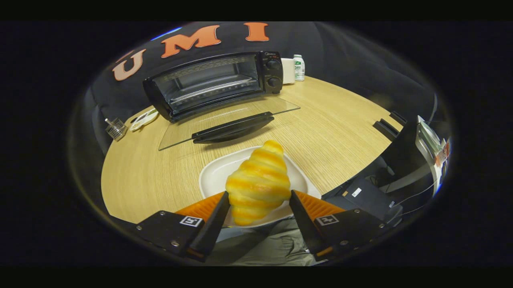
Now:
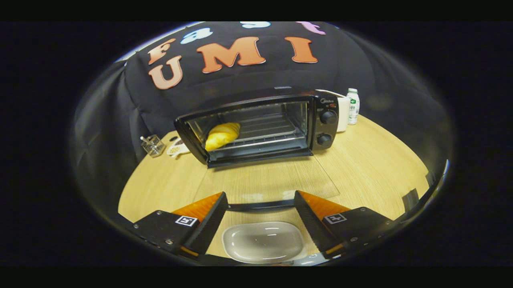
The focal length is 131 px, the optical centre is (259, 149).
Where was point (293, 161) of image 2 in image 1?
[251, 103]
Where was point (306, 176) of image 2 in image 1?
[266, 108]
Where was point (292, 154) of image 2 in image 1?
[249, 95]
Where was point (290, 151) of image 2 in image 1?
[246, 93]
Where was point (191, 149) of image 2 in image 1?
[156, 106]
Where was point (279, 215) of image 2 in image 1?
[252, 141]
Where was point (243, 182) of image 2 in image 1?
[207, 124]
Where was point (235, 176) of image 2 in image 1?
[199, 122]
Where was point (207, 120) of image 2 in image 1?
[168, 81]
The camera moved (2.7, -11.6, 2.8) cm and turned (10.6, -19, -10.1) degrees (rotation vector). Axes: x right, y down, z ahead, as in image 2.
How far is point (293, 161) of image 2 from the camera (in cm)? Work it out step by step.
In image 1: (251, 103)
Lens distortion: too large to triangulate
Estimated depth ~ 34.3 cm
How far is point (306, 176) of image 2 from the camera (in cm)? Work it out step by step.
In image 1: (266, 108)
Lens distortion: too large to triangulate
Estimated depth ~ 29.2 cm
